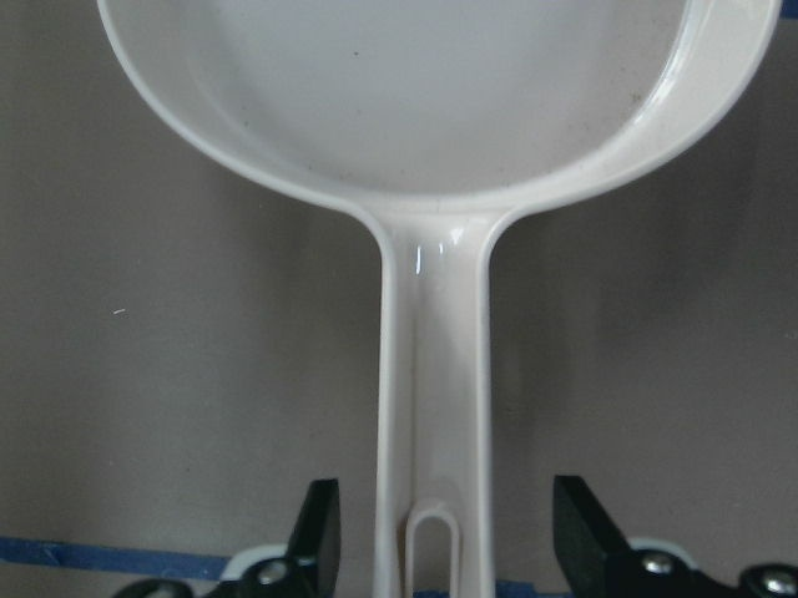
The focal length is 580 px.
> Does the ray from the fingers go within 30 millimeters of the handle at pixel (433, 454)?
Yep
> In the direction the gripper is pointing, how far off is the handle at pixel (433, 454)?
0.010 meters
